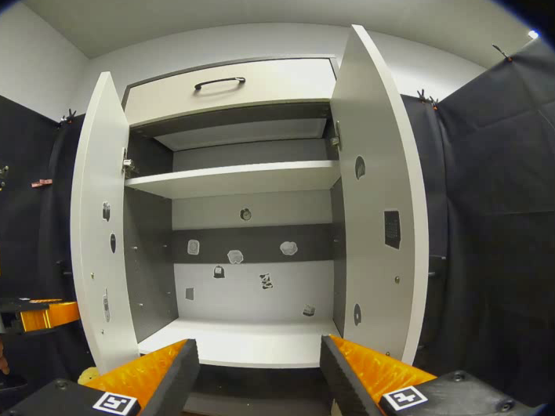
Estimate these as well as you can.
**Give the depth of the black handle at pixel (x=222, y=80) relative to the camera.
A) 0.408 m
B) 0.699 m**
A) 0.408 m

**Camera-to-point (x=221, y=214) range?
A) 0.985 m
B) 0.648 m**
B) 0.648 m

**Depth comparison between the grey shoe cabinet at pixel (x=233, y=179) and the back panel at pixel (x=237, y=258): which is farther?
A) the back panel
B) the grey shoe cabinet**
A) the back panel

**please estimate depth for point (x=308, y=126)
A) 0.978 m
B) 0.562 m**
B) 0.562 m

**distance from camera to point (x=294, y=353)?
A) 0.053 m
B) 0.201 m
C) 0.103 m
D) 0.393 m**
D) 0.393 m

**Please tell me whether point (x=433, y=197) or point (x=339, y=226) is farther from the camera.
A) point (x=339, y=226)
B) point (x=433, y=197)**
B) point (x=433, y=197)

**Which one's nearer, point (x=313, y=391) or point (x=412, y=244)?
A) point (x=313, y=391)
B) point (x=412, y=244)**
B) point (x=412, y=244)

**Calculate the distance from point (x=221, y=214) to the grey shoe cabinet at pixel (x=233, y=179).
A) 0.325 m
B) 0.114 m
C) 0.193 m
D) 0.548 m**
C) 0.193 m

